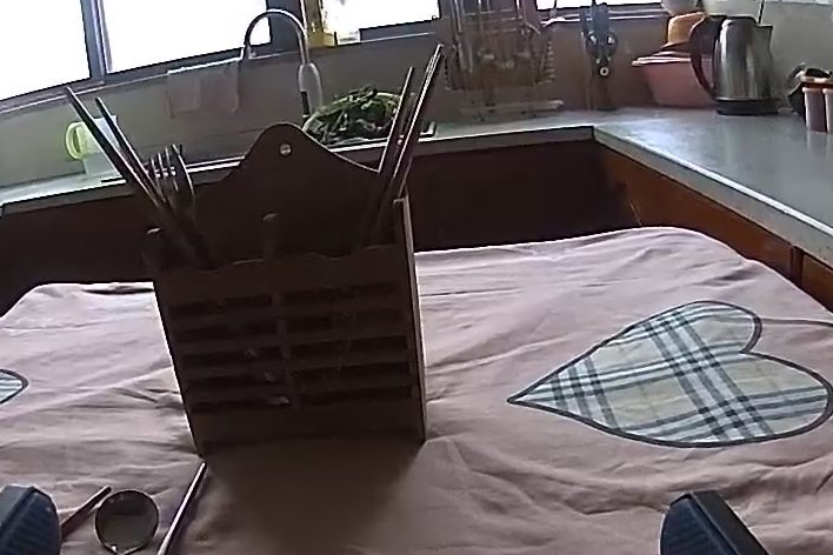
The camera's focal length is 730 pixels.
Query: Which one is more distant from the lens: the kettle near <728, 51> or the metal spoon near <127, 513>?
Result: the kettle
Query: The wooden slatted utensil holder near <297, 338>: how wide?
Result: 14.6 cm
Query: Roughly how far is the metal spoon near <127, 513> from the kettle near <728, 51> in the actual scene?
Result: 153.5 cm
